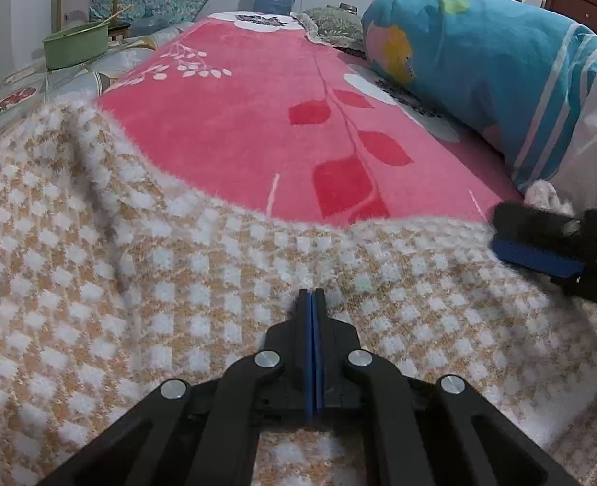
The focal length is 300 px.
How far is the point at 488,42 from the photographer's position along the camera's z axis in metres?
0.241

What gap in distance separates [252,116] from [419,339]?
0.199m

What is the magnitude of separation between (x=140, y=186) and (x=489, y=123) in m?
0.376

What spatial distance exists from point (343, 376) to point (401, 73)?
45.3cm

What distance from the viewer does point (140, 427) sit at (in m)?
0.052

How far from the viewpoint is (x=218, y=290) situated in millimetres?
104

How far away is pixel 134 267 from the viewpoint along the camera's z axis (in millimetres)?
98

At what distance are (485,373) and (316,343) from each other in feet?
0.215

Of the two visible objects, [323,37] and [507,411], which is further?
[323,37]

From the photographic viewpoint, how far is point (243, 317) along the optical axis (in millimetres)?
101

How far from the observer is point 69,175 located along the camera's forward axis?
0.105m

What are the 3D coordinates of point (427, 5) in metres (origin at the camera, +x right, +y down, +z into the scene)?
(0.189, -0.345, 0.297)

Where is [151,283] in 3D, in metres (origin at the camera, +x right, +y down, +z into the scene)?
(-0.053, 0.015, 0.097)

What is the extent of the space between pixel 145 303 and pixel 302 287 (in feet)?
0.198

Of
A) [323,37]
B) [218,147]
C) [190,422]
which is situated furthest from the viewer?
[323,37]

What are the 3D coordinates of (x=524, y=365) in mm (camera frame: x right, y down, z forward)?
(89, 50, 85)

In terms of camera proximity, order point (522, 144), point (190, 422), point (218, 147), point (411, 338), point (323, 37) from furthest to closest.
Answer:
point (323, 37) → point (522, 144) → point (218, 147) → point (411, 338) → point (190, 422)

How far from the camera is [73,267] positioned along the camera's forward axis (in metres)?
0.091

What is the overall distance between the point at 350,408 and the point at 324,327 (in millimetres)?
31

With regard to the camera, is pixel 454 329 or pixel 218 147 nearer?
pixel 454 329

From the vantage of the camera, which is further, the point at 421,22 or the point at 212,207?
the point at 421,22

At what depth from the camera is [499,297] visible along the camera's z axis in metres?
0.104

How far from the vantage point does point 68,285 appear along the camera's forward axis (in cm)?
8.6
